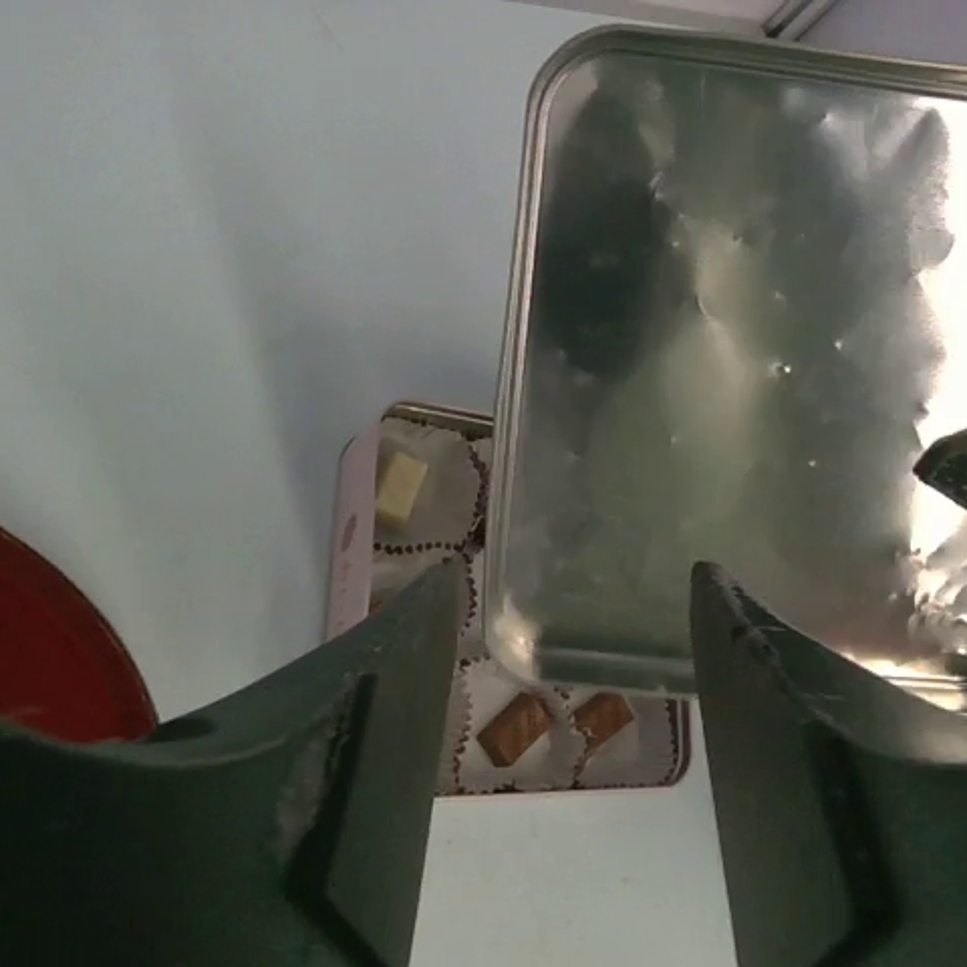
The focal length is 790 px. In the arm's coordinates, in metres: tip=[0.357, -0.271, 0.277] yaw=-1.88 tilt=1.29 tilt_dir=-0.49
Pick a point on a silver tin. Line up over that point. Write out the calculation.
Silver tin: at (804, 262)
Where the gripper would land: (274, 700)
Gap right in the image ≈ 0.060 m
Gap up in the image ≈ 0.087 m
Image right, in the arm's axes = (cos(yaw), sin(yaw)) = (cos(-1.88), sin(-1.88)) = (-0.304, -0.953)
Image up, in the arm's axes = (-sin(yaw), cos(yaw)) = (0.953, -0.304)
Move = gap right · image right + gap up · image up = 0.060 · (-0.304, -0.953) + 0.087 · (0.953, -0.304) = (0.065, -0.084) m
New position = tip + move = (0.357, -0.271) + (0.065, -0.084) = (0.422, -0.355) m
Length of the move = √(0.065² + (-0.084)²) = 0.106 m
Lined up before the move (within 0.02 m)? 0.106 ≥ 0.02, so no
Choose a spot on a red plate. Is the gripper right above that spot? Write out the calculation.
Red plate: at (25, 649)
Where the gripper would land: (274, 700)
Gap right in the image ≈ -0.099 m
Gap up in the image ≈ 0.015 m
Image right, in the arm's axes = (cos(yaw), sin(yaw)) = (cos(-1.88), sin(-1.88)) = (-0.304, -0.953)
Image up, in the arm's axes = (-sin(yaw), cos(yaw)) = (0.953, -0.304)
Move = gap right · image right + gap up · image up = -0.099 · (-0.304, -0.953) + 0.015 · (0.953, -0.304) = (0.044, 0.090) m
New position = tip + move = (0.357, -0.271) + (0.044, 0.090) = (0.401, -0.181) m
Length of the move = √(0.044² + 0.090²) = 0.100 m
Lined up (within 0.02 m)? 0.100 ≥ 0.02, so no
